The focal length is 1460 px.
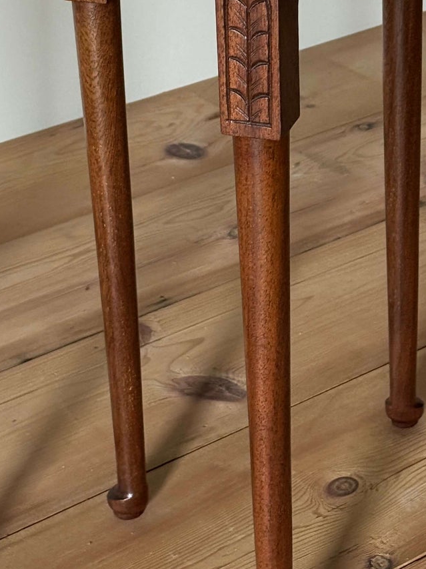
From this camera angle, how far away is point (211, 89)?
232cm

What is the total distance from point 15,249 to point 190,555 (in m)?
0.64

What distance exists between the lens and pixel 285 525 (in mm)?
1145

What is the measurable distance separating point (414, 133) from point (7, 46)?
0.91 metres

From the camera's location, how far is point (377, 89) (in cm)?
227

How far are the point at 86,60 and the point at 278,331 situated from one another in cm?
31

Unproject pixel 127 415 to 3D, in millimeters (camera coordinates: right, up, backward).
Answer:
(-79, -122, -1380)

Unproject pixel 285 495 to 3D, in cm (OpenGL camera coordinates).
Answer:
(6, -16, -113)

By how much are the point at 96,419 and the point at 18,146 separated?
0.69 m

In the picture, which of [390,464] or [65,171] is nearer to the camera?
[390,464]

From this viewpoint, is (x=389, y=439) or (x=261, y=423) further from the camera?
(x=389, y=439)

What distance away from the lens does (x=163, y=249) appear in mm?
1877

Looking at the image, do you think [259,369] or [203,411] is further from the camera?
[203,411]

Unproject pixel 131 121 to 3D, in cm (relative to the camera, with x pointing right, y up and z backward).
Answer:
(-12, 25, -220)

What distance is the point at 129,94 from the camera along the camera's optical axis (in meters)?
2.26

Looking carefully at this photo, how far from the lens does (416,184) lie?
4.57 feet

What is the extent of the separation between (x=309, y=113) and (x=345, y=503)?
910mm

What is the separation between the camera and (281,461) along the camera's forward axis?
3.67ft

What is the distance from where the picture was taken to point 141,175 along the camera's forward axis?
2.05m

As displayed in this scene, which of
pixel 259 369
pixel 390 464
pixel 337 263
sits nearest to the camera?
pixel 259 369

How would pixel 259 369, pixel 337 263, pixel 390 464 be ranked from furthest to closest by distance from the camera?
pixel 337 263, pixel 390 464, pixel 259 369

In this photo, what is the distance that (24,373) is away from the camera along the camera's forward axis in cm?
165

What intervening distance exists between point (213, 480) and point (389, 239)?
0.97 ft
